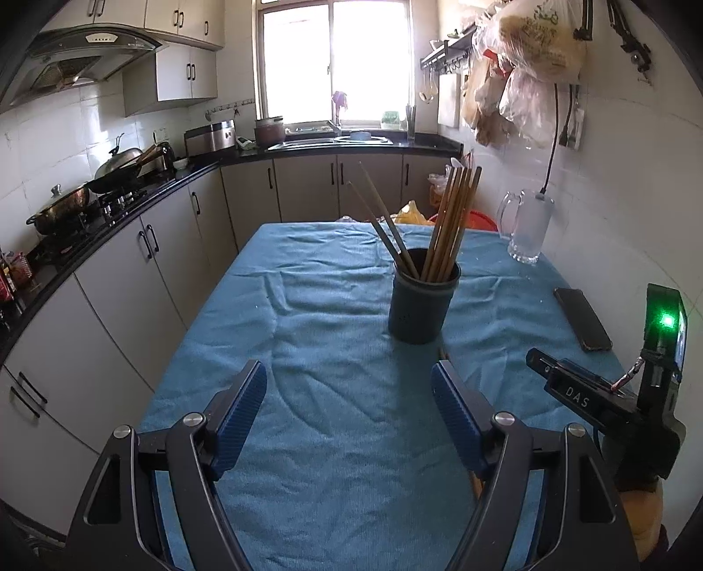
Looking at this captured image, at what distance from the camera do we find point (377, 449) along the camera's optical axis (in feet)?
0.764

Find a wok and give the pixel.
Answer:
[119,173]

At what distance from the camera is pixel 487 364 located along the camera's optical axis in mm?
310

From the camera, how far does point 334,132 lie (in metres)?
1.634

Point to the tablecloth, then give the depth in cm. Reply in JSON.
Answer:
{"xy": [334, 316], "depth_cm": 38.6}

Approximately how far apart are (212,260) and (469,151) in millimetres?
1553

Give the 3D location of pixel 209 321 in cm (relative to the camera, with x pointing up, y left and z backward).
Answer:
(-4.3, 21.3, -37.2)

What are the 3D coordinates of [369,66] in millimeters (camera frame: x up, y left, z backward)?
(1662, -145, -1470)

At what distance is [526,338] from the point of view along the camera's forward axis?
0.339 m

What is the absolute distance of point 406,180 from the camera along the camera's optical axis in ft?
4.666

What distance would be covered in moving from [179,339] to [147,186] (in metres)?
0.833

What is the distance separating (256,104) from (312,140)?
0.592 m

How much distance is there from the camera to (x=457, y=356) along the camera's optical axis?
325 millimetres

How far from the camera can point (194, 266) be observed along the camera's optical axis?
124.7cm

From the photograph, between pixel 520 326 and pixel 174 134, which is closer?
pixel 520 326

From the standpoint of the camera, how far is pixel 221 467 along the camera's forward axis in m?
0.065

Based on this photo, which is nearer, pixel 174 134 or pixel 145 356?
pixel 145 356

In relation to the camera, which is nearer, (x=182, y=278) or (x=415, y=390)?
(x=415, y=390)

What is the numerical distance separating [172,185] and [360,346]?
122.1cm
